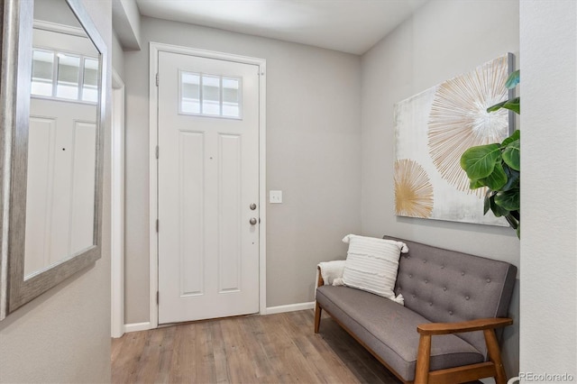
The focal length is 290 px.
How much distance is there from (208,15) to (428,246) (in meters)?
2.65

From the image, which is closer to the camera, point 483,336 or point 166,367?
point 483,336

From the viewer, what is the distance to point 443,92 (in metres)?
2.11

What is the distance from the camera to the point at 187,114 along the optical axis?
2621 mm

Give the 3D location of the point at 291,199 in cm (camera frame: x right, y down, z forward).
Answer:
(3, 8, 296)

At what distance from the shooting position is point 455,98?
2.01 meters

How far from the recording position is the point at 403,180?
8.22 feet

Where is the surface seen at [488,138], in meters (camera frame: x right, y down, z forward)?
(1.25, -0.34, 1.79)

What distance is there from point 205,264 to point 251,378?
109 centimetres

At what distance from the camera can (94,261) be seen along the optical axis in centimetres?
123

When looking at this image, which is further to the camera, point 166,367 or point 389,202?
point 389,202

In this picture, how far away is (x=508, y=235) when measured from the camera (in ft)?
5.51

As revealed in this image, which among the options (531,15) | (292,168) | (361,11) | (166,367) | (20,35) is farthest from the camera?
(292,168)

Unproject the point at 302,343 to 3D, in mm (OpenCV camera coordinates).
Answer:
(112, 1221, 2297)

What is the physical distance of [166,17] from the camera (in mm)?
2533

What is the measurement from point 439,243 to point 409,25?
1.88 metres

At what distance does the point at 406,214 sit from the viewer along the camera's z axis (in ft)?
8.13

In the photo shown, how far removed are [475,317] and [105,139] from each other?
7.26 ft

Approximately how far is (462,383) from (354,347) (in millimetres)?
822

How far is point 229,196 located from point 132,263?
1.01 metres

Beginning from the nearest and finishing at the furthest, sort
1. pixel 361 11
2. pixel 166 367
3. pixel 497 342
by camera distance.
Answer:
pixel 497 342
pixel 166 367
pixel 361 11

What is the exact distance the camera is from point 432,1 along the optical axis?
226cm
